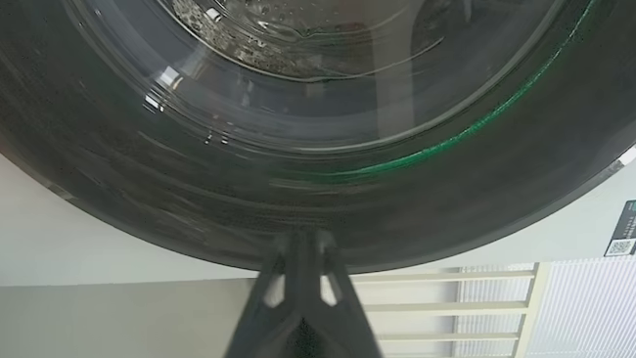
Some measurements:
Tell me if the point at x=218, y=225 is nearer to the camera than 100 millimeters.
=> No
Distance, the point at x=218, y=225 to the point at x=523, y=118 in millimetres? Digits only.
=> 217
how far apart the point at x=98, y=193 and the point at x=125, y=110
Use millimetres. Digits only.
=> 62
Guess how far the point at x=600, y=89 is from the lens. Use millimetres. Digits only.
=> 276
I'd like the distance from the camera to the point at x=98, y=193. Use millimetres. Digits only.
=> 325
Checking: how far is the point at x=125, y=110 from my camera right now in millimetres? Digits only.
=> 312
Depth to the point at x=123, y=229, please. Use millimetres. Digits only.
=> 343
